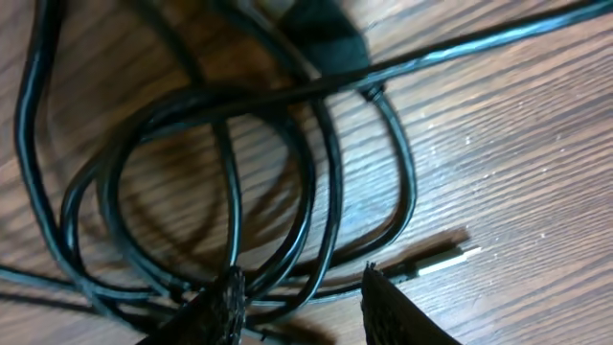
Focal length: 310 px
[request] Is the target, the plug at (440, 264), left or right of where the fingers are?
[reply] right
